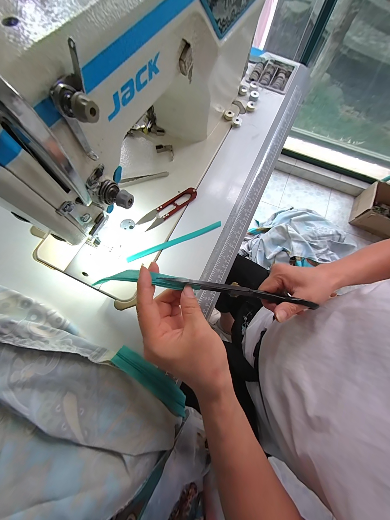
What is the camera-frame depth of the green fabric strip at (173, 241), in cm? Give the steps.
Edge pixels: (126, 261), (221, 224)
Physical size across the view ≈ 17.0 cm
Size in the image = √((221 - 126)² + (261 - 224)²) = 102 px
Focal length ≈ 180 px
Depth = focal length · physical size / size in the image = 180 · 17.0 / 102 = 30.0 cm
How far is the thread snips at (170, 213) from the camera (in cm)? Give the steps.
Edge pixels: (139, 225), (194, 188)
Physical size across the view ≈ 11.6 cm
Size in the image = √((194 - 139)² + (225 - 188)²) = 66 px
Depth = focal length · physical size / size in the image = 180 · 11.6 / 66 = 31.6 cm
